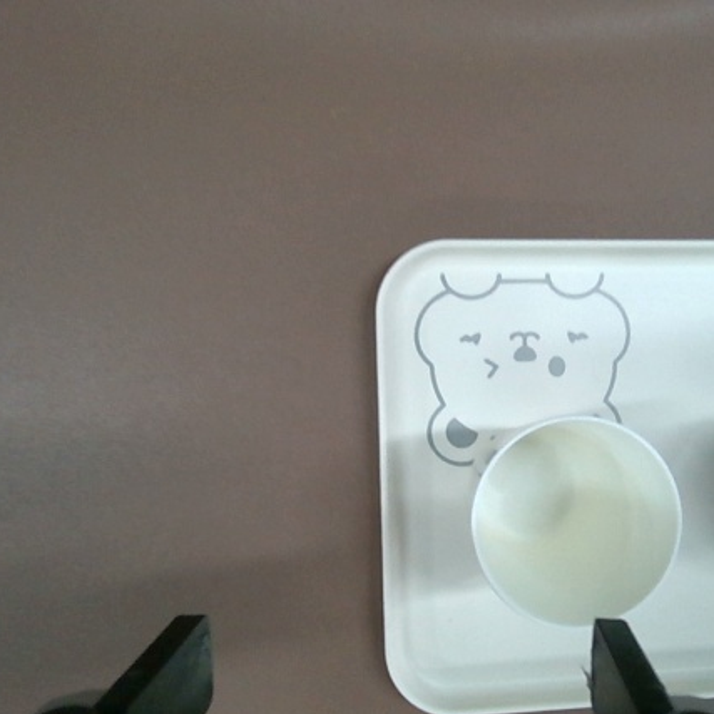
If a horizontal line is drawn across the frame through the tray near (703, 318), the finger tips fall below it.
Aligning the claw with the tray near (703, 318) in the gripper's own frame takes 13.8 centimeters to the right and 9.3 centimeters up.
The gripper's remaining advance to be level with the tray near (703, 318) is 16.1 centimeters.
